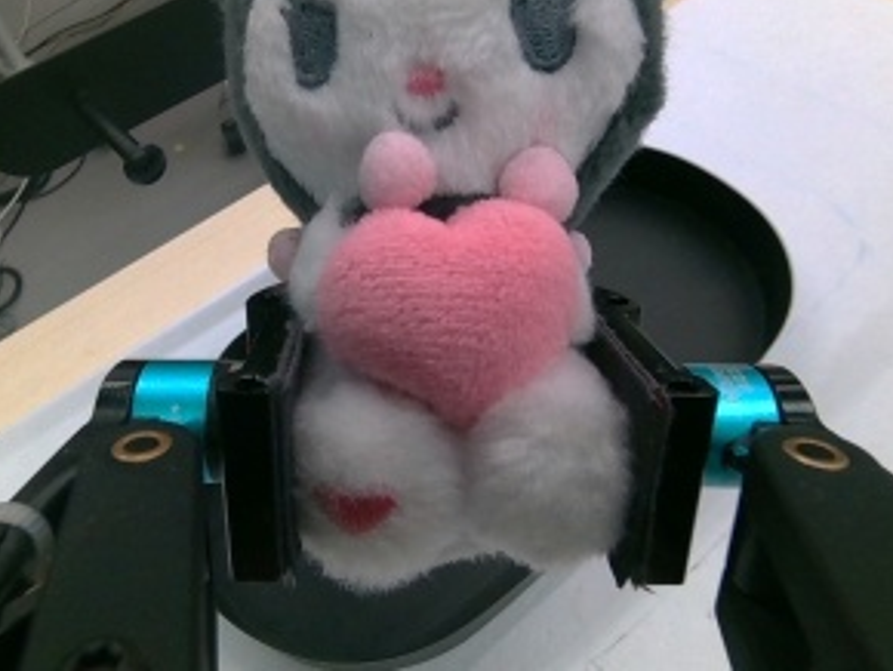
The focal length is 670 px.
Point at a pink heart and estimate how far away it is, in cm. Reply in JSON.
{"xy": [451, 297], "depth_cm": 5.9}
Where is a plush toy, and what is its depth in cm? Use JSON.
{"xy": [448, 53], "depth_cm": 6.4}
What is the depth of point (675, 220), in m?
0.35
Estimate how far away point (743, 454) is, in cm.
7.8
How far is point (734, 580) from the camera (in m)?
0.07
